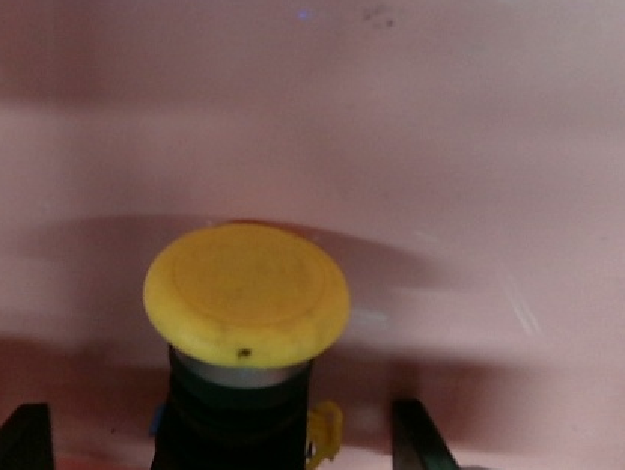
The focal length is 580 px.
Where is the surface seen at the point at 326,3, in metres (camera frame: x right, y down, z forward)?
(0.003, -0.045, 0.112)

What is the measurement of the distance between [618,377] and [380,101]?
3.71 inches

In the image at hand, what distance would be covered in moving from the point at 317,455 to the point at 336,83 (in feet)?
0.326

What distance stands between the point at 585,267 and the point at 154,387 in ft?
0.376

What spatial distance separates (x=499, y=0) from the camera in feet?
0.365

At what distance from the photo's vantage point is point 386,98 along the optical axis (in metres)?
0.121

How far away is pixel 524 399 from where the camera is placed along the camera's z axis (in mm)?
159

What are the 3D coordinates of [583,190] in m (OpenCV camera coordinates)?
(0.058, -0.010, 0.130)

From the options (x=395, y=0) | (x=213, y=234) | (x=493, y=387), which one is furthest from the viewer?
(x=493, y=387)

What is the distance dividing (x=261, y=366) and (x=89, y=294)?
0.056 metres

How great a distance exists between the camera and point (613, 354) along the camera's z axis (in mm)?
151

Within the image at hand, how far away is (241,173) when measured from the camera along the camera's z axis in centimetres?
13.0

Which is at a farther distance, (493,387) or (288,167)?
(493,387)

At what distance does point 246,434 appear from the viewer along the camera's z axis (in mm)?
131

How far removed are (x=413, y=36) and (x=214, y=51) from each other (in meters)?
0.040

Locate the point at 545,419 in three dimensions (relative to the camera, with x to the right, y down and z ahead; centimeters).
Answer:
(6.1, 4.8, 16.2)

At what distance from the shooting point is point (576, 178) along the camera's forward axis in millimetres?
128

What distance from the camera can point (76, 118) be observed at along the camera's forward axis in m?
0.124

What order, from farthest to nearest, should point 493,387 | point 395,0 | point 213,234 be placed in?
point 493,387
point 213,234
point 395,0

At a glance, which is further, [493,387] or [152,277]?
[493,387]

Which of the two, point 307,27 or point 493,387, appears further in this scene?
point 493,387

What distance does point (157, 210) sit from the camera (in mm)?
135

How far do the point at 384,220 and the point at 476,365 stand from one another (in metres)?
0.048
